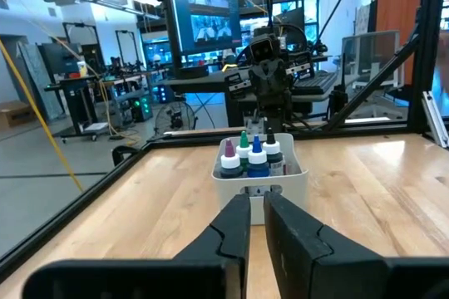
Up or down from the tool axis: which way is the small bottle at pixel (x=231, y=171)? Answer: To aim directly at the small bottle at pixel (x=231, y=171), the end effector must shift, in its own frame, down.
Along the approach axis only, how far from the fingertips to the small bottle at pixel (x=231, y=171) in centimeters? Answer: The approach-axis offset between the TCP and the small bottle at pixel (x=231, y=171) is 25.7 cm.
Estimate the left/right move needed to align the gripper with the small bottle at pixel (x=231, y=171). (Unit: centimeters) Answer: Measured sideways from the fingers, the position of the small bottle at pixel (x=231, y=171) is 0.7 cm left.
